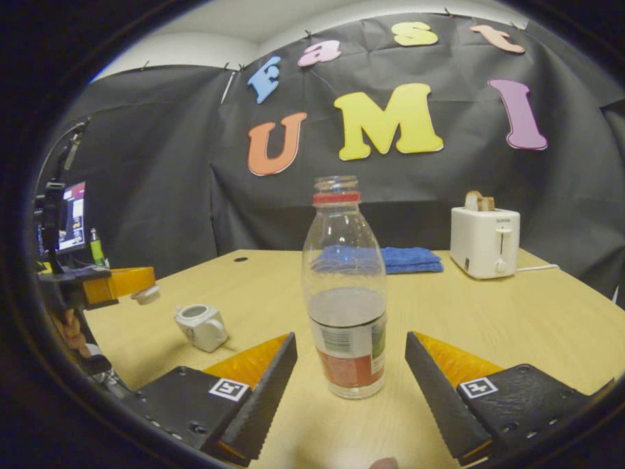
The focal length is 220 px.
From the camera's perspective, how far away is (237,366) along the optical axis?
96 millimetres

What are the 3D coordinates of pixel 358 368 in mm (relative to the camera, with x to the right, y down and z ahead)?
(31, 119, 139)

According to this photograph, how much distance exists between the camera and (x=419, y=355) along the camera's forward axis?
3.96 inches

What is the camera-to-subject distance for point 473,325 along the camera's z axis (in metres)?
0.227

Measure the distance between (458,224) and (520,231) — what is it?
272 mm

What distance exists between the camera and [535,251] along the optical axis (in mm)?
414

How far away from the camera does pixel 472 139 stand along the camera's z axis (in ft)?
1.595

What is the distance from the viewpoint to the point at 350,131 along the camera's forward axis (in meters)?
0.727

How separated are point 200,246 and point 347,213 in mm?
1195

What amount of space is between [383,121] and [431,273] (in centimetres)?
60.0

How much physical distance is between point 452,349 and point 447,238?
63.2cm

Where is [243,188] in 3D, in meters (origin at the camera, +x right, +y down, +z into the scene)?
(-0.350, -0.256, 1.043)

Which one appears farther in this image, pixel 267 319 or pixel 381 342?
pixel 267 319

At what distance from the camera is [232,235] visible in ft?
3.802

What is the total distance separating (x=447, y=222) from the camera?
0.597 meters

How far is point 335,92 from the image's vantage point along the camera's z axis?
2.427 feet

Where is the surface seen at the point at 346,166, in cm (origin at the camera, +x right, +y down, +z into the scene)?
(11.5, -28.1, 75.2)

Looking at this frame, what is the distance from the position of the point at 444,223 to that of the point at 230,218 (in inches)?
40.37

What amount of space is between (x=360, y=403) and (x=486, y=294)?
13.09 inches

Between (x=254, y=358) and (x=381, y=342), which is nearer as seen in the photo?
(x=254, y=358)

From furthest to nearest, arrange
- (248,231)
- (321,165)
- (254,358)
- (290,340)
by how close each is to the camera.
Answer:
(248,231), (321,165), (290,340), (254,358)

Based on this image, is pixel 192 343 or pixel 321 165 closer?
pixel 192 343

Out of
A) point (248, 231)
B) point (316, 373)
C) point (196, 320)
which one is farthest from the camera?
point (248, 231)
